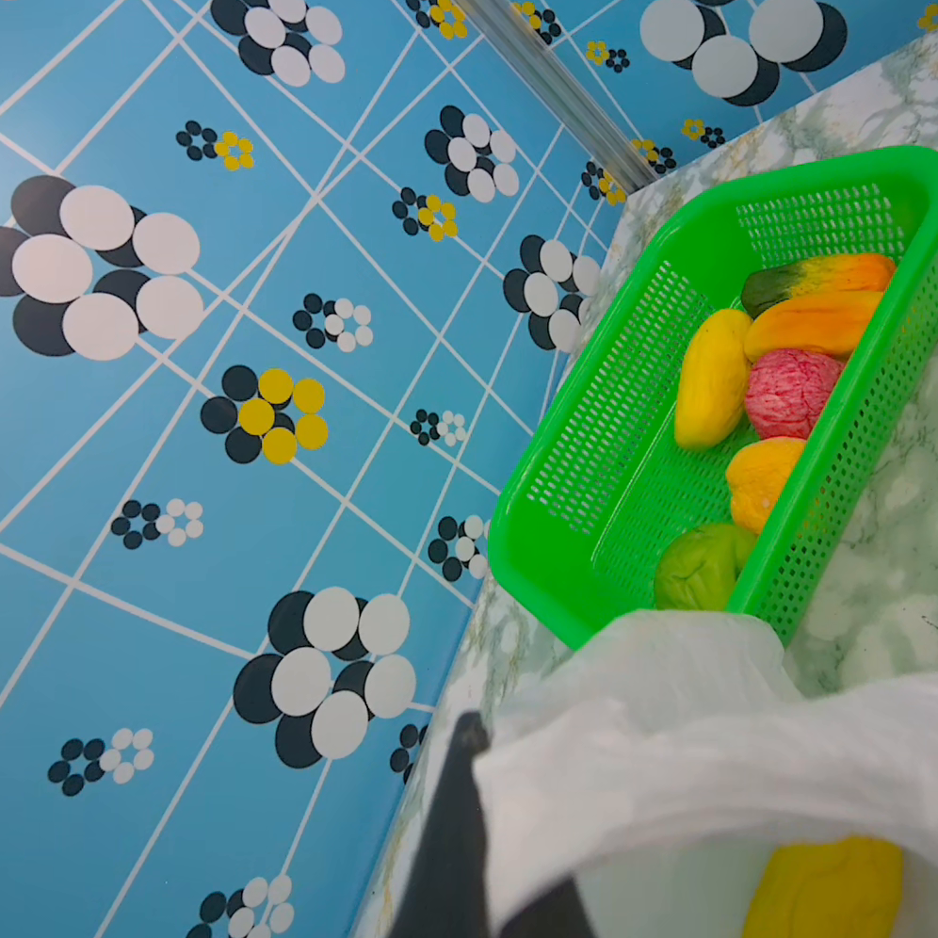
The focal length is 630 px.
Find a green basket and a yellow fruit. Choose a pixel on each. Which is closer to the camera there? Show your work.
Green basket: at (606, 491), depth ≈ 57.5 cm
Yellow fruit: at (713, 378), depth ≈ 49.6 cm
Comparison: 49.6 < 57.5
Answer: yellow fruit
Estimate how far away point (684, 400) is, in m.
0.511
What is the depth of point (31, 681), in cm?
48.2
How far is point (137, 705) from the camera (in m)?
0.517
